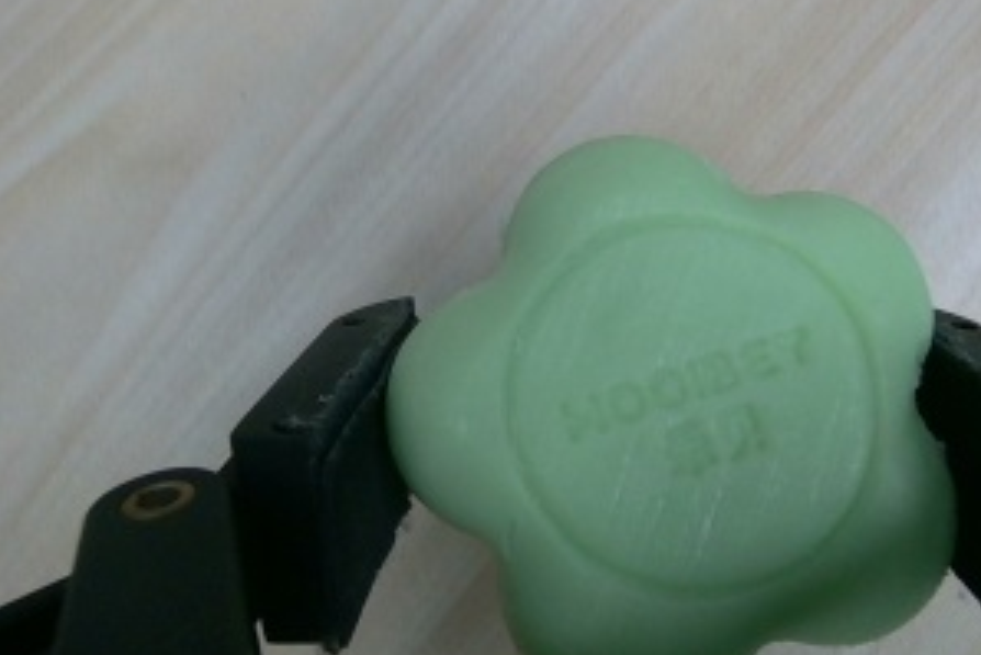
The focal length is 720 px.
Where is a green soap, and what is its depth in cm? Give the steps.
Position in the image: (656, 422)
Opposite edges: (392, 447), (912, 386)
Size in the image = sqrt((912 - 392)^2 + (447 - 386)^2) = 524 px
Real size: about 5.6 cm
Depth = focal length * real size / size in the image = 720 * 5.6 / 524 = 7.7 cm
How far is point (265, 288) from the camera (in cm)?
13.6
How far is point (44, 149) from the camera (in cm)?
13.7
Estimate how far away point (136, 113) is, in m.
0.138
